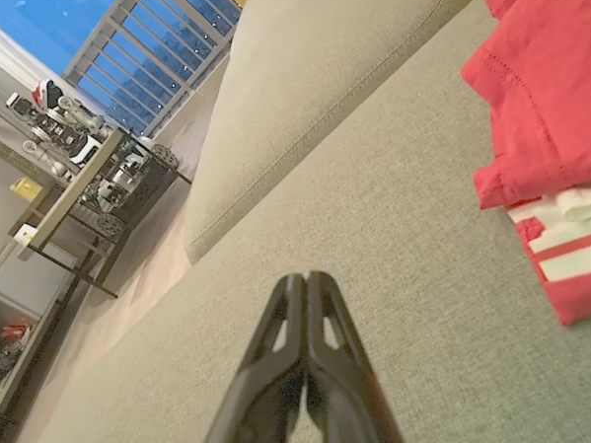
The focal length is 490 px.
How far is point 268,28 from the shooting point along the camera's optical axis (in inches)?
48.19

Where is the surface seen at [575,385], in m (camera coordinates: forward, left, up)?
(0.162, -0.093, -0.054)

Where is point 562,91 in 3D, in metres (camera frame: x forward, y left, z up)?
(0.195, -0.109, 0.053)

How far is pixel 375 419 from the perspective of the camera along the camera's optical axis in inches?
2.89

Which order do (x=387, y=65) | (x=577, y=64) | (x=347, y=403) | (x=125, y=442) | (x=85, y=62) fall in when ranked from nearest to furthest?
(x=347, y=403), (x=577, y=64), (x=125, y=442), (x=387, y=65), (x=85, y=62)

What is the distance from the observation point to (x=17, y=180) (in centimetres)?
324.1

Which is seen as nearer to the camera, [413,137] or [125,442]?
[413,137]

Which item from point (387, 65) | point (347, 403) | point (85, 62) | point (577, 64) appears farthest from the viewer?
point (85, 62)

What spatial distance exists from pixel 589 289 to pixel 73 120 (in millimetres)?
2992

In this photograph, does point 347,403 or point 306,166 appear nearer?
point 347,403

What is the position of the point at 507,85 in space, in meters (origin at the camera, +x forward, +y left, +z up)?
(0.226, -0.100, 0.064)

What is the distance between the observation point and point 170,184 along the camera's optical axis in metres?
2.652

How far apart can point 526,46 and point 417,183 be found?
0.093m

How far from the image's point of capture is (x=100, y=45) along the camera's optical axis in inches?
140.17

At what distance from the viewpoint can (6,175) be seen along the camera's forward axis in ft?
10.770

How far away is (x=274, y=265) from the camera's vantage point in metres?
0.363

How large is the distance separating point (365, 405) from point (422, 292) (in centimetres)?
16.5

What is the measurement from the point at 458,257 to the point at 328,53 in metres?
0.526

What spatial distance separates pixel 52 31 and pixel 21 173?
3.659 ft

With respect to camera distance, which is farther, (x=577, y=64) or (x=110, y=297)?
(x=110, y=297)

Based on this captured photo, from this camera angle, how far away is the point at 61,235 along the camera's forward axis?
9.286 feet

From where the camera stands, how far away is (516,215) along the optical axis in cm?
21.2

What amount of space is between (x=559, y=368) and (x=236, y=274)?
282mm
